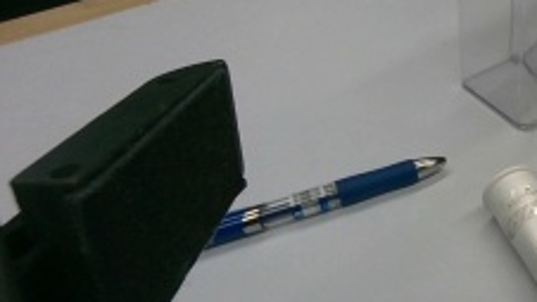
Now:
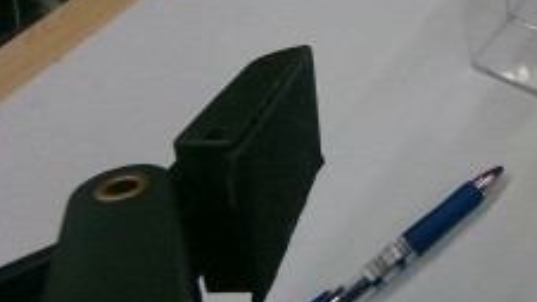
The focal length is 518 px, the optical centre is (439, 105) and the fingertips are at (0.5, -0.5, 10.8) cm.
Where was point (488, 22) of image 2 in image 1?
[489, 56]
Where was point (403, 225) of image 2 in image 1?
[340, 175]
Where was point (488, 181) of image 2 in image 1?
[428, 165]
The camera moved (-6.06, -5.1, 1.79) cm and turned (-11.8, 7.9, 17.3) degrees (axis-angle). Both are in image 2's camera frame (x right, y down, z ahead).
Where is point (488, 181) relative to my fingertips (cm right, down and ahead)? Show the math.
Match in image 1: (428, 165)
Lens distortion: small
Corrected for the turn = (428, 165) rotated by (11.8, -7.9, -17.3) degrees = (359, 71)
Parallax in x = 359 - 488 = -129 px
Pixels from centre = 359 - 439 = -80 px
Depth = (focal length × move right - pixels from centre × move ahead) / parallax = (518 × (-6.06) - (-80) × 1.79) / (-129) = (-3139.08 - (-143.2)) / (-129) = -2995.88 / (-129) = 23.2 cm
Right of the camera = (x - centre x) × depth / focal length = (488 - 439) × 23.2 / 518 = 2.2 cm
Down from the camera = (y - centre y) × depth / focal length = (181 - 105) × 23.2 / 518 = 3.4 cm
From the fingertips = (right, down, depth) - fingertips = (2.2, 3.4, 23.2) - (0.5, -0.5, 10.8) = (1.7, 3.9, 12.4) cm
Between the fingers? no
